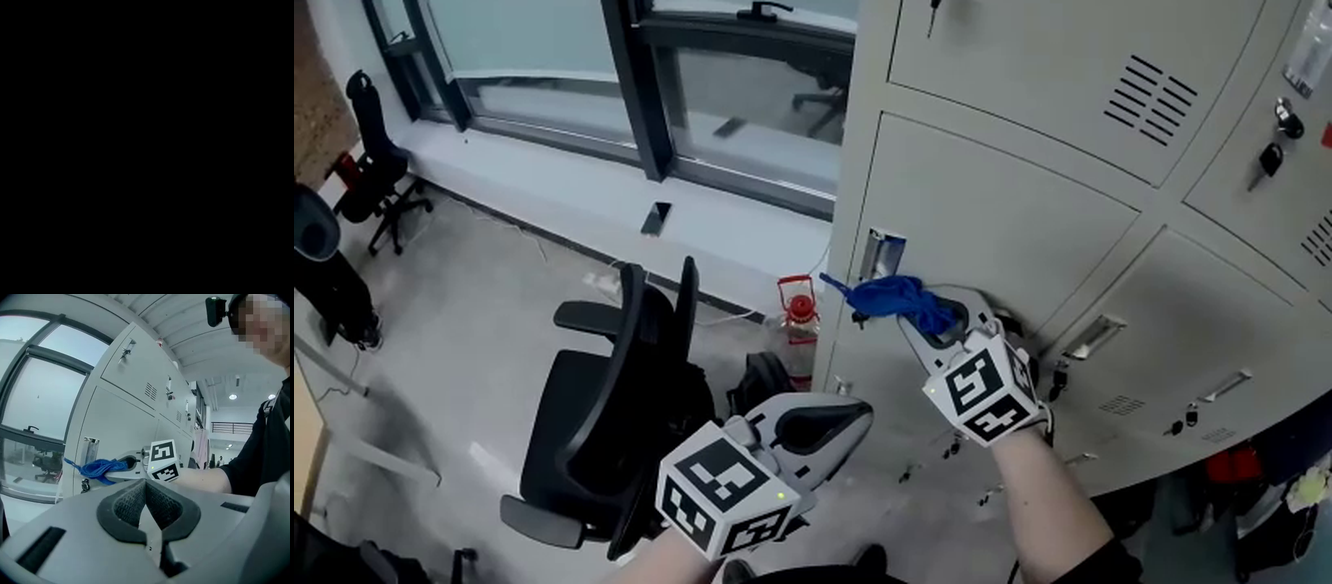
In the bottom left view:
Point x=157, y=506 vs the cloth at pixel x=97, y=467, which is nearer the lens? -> point x=157, y=506
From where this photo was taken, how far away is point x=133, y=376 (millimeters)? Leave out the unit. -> 281
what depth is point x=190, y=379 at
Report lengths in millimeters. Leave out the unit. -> 1385
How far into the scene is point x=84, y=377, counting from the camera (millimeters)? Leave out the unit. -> 682
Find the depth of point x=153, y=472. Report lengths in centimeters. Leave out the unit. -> 16.1
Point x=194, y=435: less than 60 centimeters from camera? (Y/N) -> N
